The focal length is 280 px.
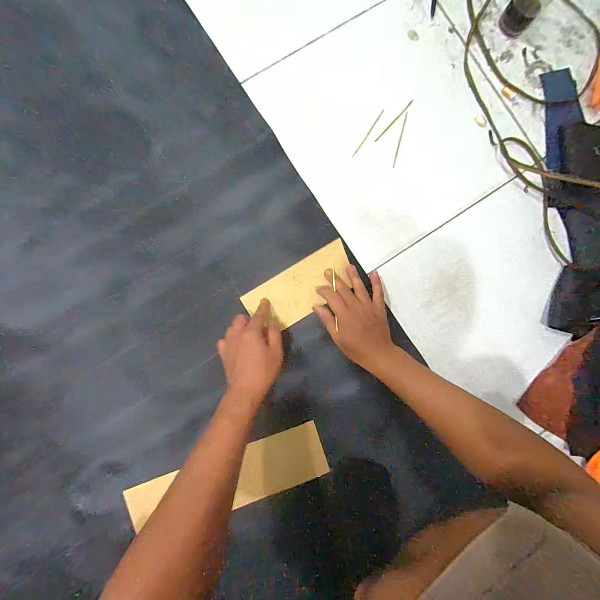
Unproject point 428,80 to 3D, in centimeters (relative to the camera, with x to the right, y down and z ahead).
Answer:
(23.0, -39.2, 49.2)

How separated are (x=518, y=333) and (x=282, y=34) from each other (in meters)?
0.680

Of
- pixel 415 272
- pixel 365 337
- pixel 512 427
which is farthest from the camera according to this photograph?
pixel 415 272

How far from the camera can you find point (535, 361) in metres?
0.485

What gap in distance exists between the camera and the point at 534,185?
48.9cm

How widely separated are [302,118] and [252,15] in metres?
0.202

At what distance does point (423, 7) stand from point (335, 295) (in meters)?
0.550

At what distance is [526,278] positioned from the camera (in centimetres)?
49.1

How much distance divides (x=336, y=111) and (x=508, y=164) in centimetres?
32.0

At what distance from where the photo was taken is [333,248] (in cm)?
47.0

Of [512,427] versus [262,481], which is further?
[262,481]

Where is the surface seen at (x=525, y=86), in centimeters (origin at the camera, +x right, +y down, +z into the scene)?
(41.1, -39.0, 50.3)

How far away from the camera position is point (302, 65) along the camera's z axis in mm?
497

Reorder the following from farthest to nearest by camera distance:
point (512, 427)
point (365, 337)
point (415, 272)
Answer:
1. point (415, 272)
2. point (365, 337)
3. point (512, 427)

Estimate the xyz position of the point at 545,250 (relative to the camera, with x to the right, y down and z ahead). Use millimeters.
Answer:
(438, -89, 491)

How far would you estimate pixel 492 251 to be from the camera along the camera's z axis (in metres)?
0.486

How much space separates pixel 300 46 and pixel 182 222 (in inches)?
15.04

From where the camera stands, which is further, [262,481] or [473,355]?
[473,355]

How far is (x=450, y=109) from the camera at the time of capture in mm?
491

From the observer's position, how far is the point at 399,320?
0.478m

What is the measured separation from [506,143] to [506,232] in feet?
0.515

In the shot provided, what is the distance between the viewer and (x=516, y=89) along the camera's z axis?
0.501 meters
